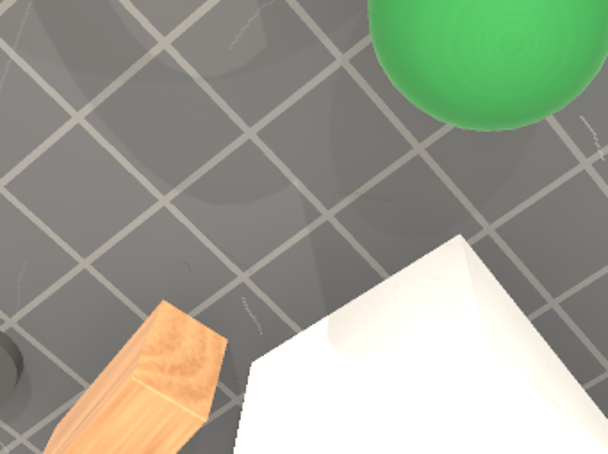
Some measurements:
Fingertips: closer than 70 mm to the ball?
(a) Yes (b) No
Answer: (a) Yes
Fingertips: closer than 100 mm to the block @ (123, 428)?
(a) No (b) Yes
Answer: (b) Yes
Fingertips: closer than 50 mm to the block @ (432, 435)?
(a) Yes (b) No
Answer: (a) Yes
